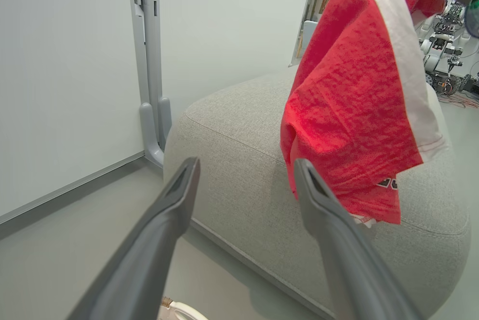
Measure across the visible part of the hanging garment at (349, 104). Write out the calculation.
Actual span ≈ 13.8 cm
Endpoints: (286, 104), (430, 105)
Apparent span = √((430 − 286)² + (105 − 104)²) = 144 px
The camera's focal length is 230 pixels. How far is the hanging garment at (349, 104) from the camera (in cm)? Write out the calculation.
Distance from the camera = focal length × actual span ÷ apparent span = 230 × 13.8 ÷ 144 = 22.0 cm
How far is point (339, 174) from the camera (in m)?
0.25
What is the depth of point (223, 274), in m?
0.57
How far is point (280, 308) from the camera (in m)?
0.52
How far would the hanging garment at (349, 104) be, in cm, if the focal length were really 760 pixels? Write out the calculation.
Distance from the camera = focal length × actual span ÷ apparent span = 760 × 13.8 ÷ 144 = 72.8 cm
